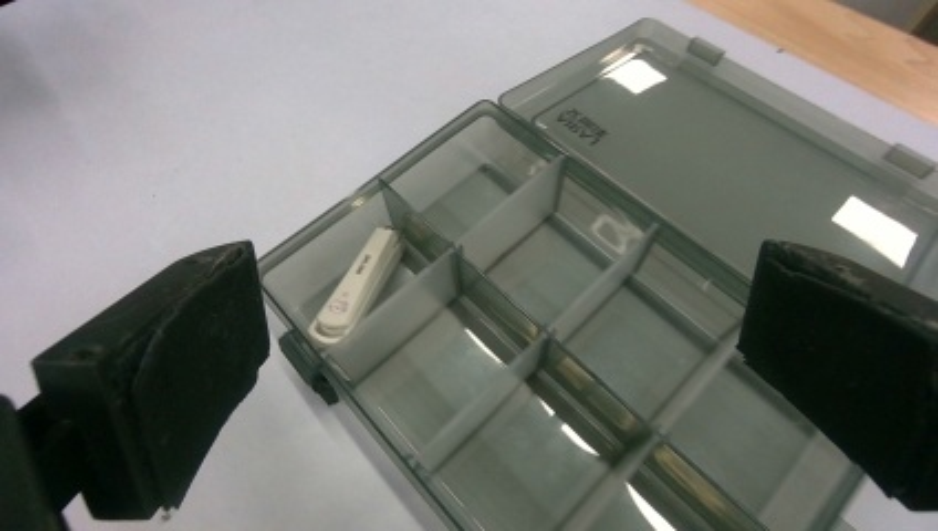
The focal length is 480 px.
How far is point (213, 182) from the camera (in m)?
0.261
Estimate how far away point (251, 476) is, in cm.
18.8
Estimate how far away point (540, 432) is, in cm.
19.0
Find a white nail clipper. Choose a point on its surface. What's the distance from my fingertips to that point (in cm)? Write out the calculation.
Where the fingertips would meet: at (506, 293), depth: about 11.2 cm
White nail clipper: at (366, 277), depth: about 19.1 cm
Forward = object depth - fingertip depth = 19.1 - 11.2 = 7.9 cm
Right of the fingertips: about -4.9 cm
Down from the fingertips: about -0.2 cm
Total distance = sqrt(forward^2 + right^2 + down^2) = sqrt(7.9^2 + (-4.9)^2 + (-0.2)^2) = 9.3 cm
